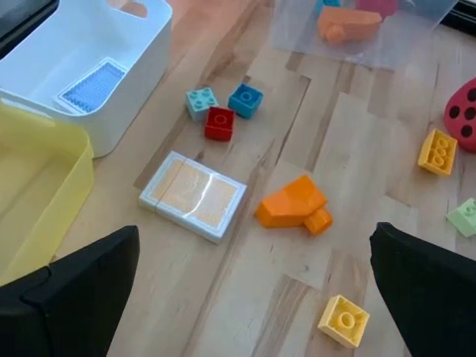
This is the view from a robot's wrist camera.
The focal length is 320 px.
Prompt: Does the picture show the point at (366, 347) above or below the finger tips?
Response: In the picture, the point at (366, 347) is below the finger tips.

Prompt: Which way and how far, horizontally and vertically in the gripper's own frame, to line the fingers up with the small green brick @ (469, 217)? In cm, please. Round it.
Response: Move 27cm right and 10cm down.

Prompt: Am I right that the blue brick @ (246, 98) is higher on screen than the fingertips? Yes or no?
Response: Yes.

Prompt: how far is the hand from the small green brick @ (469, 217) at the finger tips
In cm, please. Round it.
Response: Around 36cm, I'd say.

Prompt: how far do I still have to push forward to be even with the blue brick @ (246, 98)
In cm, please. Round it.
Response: 32cm or so.

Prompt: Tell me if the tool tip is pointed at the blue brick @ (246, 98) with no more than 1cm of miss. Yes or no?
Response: No.

